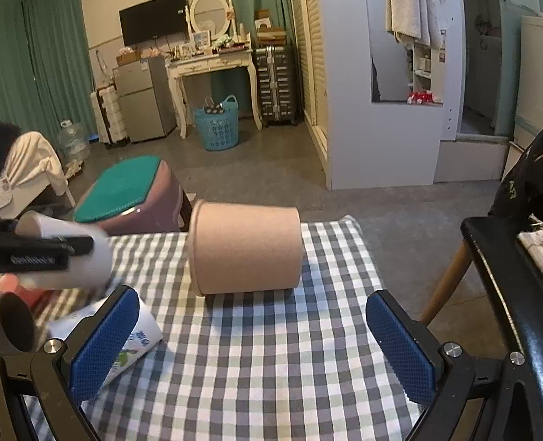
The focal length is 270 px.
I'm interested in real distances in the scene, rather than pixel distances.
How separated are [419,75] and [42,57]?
399.5 cm

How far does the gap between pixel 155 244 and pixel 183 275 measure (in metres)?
0.076

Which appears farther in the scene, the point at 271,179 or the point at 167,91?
the point at 167,91

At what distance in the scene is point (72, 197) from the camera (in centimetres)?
149.2

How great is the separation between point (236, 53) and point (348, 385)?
7.566 ft

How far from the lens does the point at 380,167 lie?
1275 millimetres

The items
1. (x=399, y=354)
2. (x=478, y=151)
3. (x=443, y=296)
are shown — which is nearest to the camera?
(x=399, y=354)

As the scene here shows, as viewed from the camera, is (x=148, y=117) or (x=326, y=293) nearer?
(x=326, y=293)

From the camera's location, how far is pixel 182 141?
224.9 cm

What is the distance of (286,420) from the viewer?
0.501 ft

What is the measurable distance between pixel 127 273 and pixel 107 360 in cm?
23.9

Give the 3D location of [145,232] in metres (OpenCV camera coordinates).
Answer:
(-0.256, 0.027, 0.518)

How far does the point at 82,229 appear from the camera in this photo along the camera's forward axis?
0.207 meters

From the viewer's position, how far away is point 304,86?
2049 mm

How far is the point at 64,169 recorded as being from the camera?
2.017 meters

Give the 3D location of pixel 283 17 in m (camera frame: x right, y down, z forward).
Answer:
(0.142, -1.861, 2.002)

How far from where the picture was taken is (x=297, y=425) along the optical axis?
0.149 m

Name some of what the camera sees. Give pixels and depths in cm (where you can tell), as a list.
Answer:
- checked tablecloth (254, 377): 18.3 cm
- grey cup (15, 329)
- purple stool (130, 196): 53.5 cm
- brown paper cup (245, 254): 20.8 cm
- printed white cup (130, 342)
